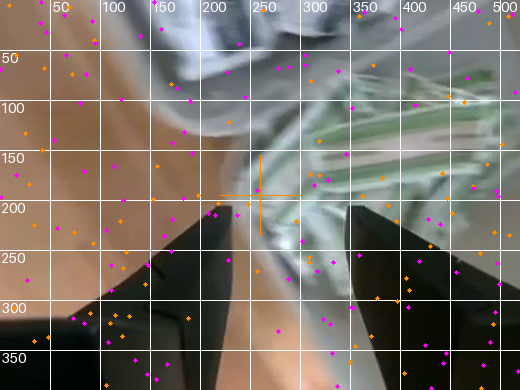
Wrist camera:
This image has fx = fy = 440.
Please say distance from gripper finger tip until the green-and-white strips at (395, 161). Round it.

Approximately 13 cm.

